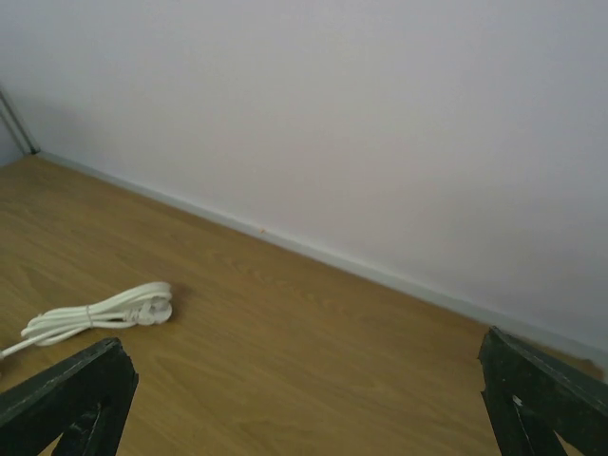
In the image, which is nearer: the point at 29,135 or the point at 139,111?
the point at 139,111

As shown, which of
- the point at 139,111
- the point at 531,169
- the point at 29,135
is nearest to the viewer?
the point at 531,169

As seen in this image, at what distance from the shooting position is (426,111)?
35.0 cm

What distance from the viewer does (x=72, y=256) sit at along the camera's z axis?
57.4 cm

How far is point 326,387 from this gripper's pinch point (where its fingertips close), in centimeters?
33.8

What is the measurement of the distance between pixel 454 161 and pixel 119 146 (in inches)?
22.98

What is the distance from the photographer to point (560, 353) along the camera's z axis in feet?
1.37

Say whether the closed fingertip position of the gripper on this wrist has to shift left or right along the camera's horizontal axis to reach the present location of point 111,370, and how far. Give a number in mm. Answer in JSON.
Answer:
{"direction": "left", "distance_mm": 45}

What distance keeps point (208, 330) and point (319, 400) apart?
0.537 ft

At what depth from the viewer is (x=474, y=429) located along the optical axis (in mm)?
363

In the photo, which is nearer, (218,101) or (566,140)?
(566,140)

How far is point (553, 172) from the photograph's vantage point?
1.071 ft

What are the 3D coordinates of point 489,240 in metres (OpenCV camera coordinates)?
(0.201, 0.012, 0.403)

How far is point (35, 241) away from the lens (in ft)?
1.99

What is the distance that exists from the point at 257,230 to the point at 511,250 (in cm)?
36.2

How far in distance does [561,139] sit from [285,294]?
35.1cm

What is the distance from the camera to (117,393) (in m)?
0.09

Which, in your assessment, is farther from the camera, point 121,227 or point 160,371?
point 121,227

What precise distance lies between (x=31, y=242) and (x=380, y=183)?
0.57 metres

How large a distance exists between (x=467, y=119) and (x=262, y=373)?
0.34 m

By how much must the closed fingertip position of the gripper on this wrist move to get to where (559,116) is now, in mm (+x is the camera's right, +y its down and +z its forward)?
(205, -125, 202)

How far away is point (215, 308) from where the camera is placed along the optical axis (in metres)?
0.49

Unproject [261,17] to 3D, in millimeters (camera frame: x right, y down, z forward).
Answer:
(-44, -215, 374)

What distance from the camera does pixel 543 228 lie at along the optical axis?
36.4cm

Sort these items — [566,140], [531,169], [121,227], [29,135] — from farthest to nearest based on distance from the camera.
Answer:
[29,135], [121,227], [531,169], [566,140]

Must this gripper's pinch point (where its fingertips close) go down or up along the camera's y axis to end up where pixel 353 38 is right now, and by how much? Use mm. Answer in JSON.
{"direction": "up", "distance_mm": 209}

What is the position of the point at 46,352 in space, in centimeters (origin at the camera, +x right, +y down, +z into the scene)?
(-31.6, 15.0, 44.8)
